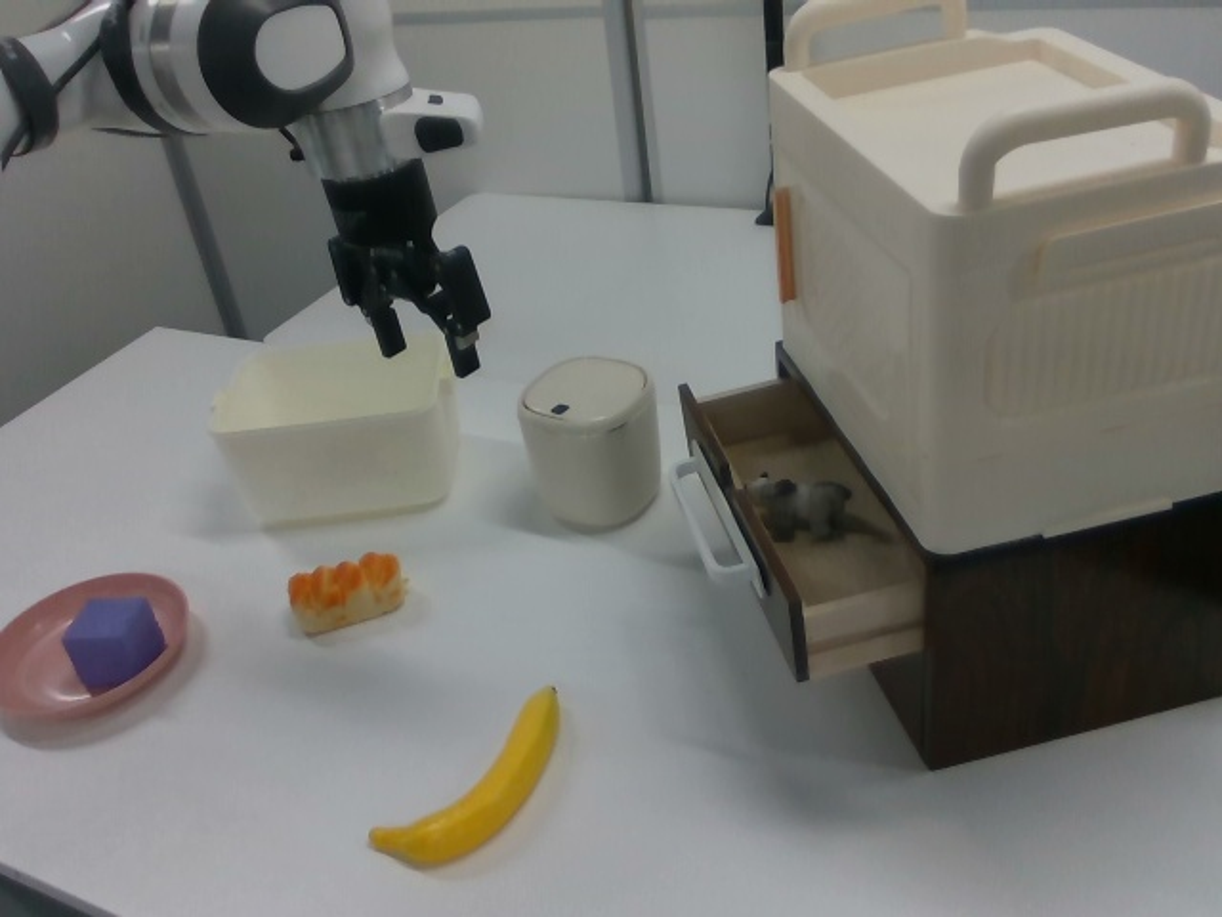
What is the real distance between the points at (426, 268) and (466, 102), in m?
0.122
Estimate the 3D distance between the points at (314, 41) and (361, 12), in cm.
6.1
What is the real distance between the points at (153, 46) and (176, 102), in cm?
3.4
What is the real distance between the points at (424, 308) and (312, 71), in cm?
20.0
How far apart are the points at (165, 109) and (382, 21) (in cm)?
15.7
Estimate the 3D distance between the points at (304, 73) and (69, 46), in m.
0.151
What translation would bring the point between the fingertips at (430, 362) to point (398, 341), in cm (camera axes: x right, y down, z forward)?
-3.1, -2.0, 2.5
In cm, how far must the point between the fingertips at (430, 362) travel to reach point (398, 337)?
4.5
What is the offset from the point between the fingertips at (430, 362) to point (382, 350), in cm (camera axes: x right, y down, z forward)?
-4.2, -1.1, 1.8
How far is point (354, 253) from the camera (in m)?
0.916
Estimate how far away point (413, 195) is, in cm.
83.9
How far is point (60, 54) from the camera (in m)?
0.720
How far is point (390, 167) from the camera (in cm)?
82.8
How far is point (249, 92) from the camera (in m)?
0.701
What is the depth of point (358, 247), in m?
0.849
